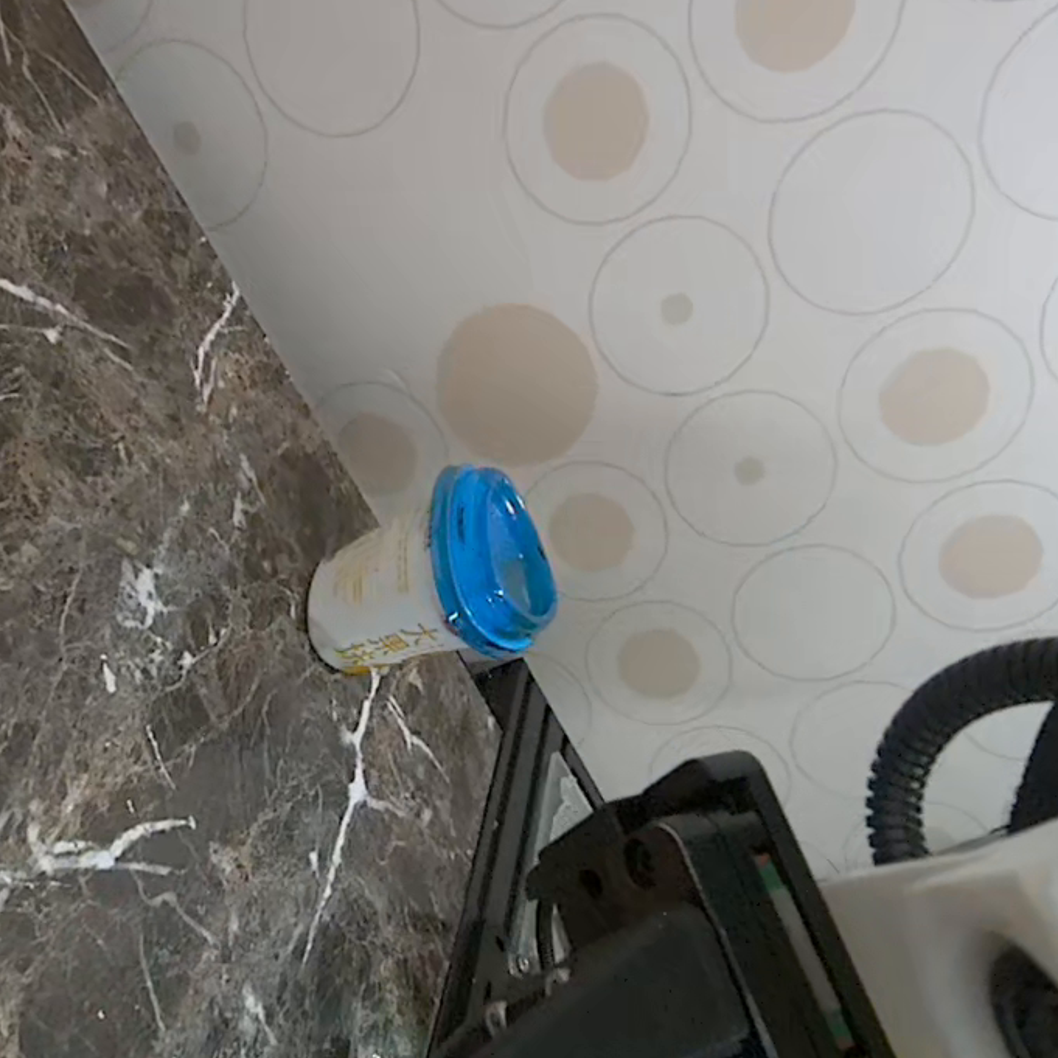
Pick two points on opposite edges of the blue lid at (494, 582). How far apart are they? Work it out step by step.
Actual size ≈ 9.2 cm
Endpoints: (464, 467), (513, 654)
Size in the image = sqrt((513 - 464)^2 + (654 - 467)^2) = 193 px
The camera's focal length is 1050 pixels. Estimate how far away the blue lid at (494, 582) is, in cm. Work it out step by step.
Distance from the camera = focal length * actual size / size in the image = 1050 * 9.2 / 193 = 50.1 cm
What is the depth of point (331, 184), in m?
0.637
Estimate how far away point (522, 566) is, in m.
0.538
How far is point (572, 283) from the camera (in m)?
0.634
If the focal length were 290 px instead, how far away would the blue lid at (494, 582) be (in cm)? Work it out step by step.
Distance from the camera = focal length * actual size / size in the image = 290 * 9.2 / 193 = 13.8 cm
